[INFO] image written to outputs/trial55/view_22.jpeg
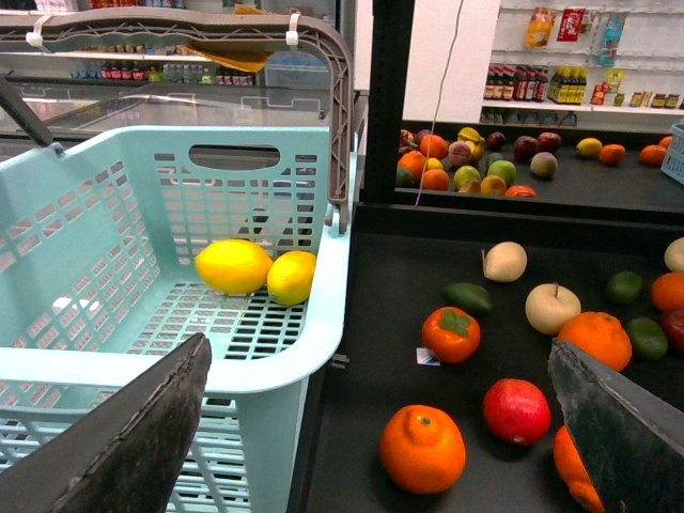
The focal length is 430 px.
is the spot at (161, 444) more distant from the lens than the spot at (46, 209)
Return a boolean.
False
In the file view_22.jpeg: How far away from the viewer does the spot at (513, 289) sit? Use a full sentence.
The distance between the lens and the spot at (513, 289) is 80.9 cm.
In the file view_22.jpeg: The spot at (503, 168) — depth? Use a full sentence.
The camera is separated from the spot at (503, 168) by 125.6 cm.
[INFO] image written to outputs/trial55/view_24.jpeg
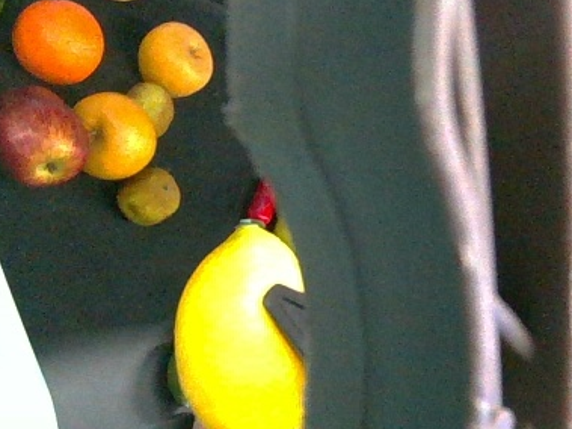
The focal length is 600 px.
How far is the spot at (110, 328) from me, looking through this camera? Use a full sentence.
The spot at (110, 328) lies at roughly 56.8 cm from the camera.
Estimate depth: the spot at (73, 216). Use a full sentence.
The spot at (73, 216) lies at roughly 57.7 cm from the camera.
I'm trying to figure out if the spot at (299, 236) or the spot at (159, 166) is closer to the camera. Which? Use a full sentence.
From the camera's viewpoint, the closer of the spot at (299, 236) and the spot at (159, 166) is the spot at (299, 236).
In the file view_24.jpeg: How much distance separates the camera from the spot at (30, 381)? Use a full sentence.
The camera sees the spot at (30, 381) at a depth of 23.3 cm.
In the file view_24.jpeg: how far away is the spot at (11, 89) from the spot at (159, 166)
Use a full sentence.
The spot at (159, 166) and the spot at (11, 89) sit about 18.5 cm from each other.
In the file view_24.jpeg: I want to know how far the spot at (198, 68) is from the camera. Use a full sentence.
The estimated depth of the spot at (198, 68) from the camera is 71.0 cm.
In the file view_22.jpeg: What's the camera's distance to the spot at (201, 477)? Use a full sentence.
The distance from the camera to the spot at (201, 477) is 24.3 cm.
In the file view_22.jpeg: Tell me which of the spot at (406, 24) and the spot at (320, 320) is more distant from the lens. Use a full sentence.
Between the spot at (406, 24) and the spot at (320, 320), the one lying at greater depth is the spot at (406, 24).
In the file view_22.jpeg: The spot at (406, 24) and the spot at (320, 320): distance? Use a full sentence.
Taking depth into account, the spot at (406, 24) and the spot at (320, 320) are 77.3 cm apart.
